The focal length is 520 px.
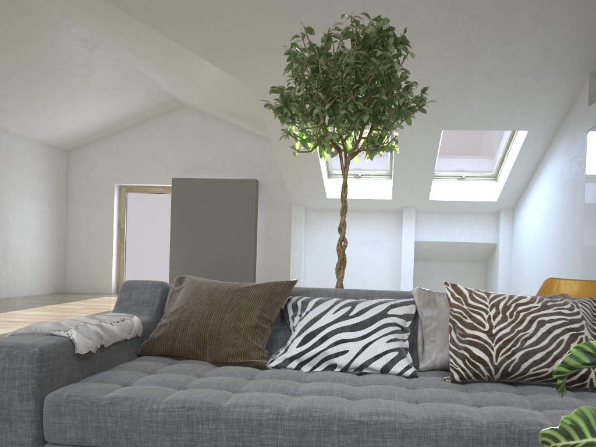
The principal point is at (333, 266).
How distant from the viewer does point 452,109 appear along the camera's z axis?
613cm

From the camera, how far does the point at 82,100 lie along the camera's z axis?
332 inches

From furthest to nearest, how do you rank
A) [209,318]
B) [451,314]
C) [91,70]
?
1. [91,70]
2. [209,318]
3. [451,314]

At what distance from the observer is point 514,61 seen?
5.35 m

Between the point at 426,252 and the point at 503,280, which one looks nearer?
the point at 503,280

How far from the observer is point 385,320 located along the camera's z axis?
1924 mm

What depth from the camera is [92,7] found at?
541 cm

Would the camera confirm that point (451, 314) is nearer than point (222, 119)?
Yes

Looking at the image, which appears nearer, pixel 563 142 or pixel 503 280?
pixel 563 142

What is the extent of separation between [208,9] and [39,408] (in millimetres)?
4549

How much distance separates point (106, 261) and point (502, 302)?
382 inches

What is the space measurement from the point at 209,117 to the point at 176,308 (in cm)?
855

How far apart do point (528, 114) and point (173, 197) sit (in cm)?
635

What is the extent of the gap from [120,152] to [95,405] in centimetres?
964

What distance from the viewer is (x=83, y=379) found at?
5.38 feet

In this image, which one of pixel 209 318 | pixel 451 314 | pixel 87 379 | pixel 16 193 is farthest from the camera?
pixel 16 193

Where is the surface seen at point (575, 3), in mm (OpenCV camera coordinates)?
(2178, -2361, 4646)

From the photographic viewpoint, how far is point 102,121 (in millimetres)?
9378

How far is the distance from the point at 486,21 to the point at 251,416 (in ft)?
15.6

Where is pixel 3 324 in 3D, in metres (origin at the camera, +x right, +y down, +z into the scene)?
(-3.56, 0.63, 5.57)

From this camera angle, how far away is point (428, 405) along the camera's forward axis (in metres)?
1.44

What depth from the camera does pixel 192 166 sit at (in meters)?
9.90

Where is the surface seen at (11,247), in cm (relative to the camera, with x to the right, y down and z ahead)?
(-543, -32, 870)
